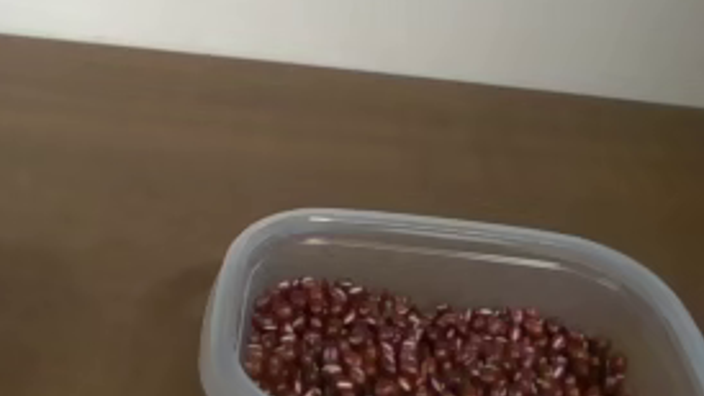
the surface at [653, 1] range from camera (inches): 23.9
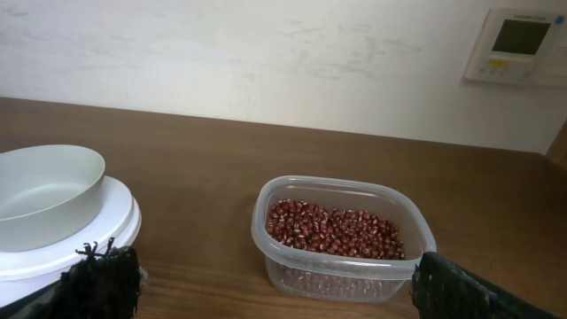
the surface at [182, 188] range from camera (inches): 15.9
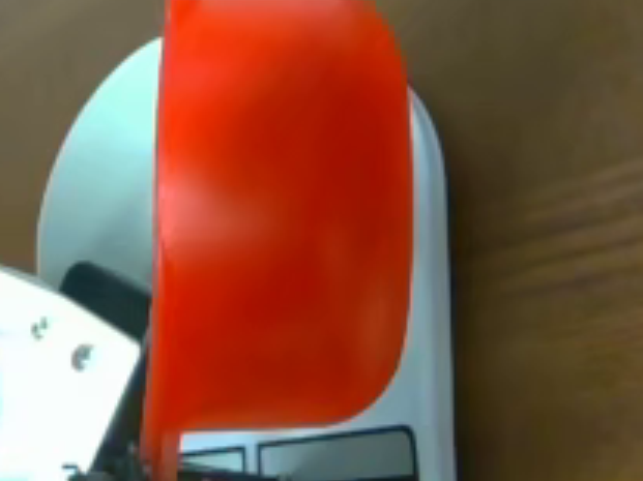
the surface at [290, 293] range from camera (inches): 3.9
